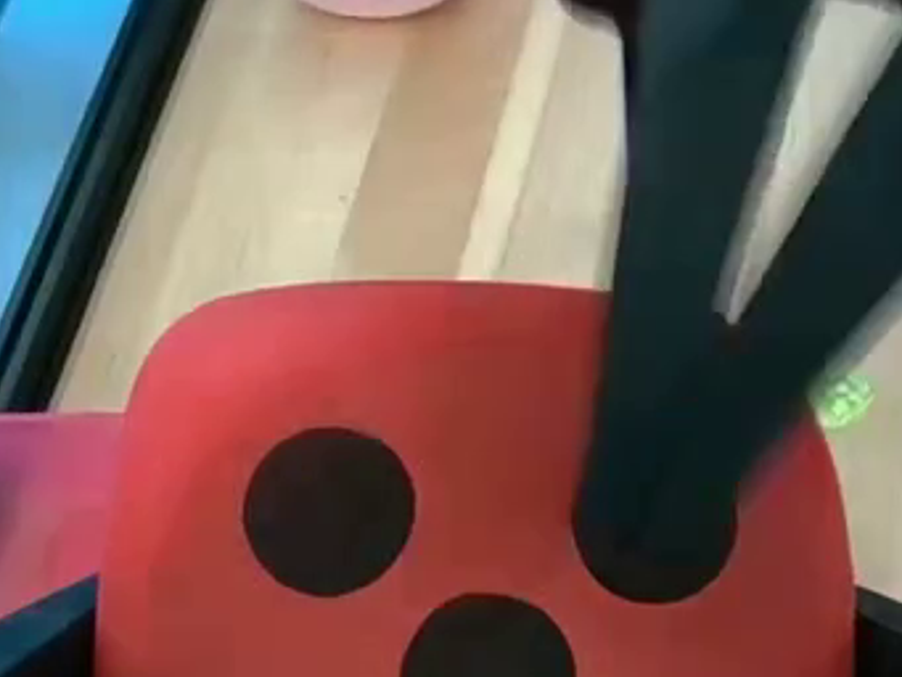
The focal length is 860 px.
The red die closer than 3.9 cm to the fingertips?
yes
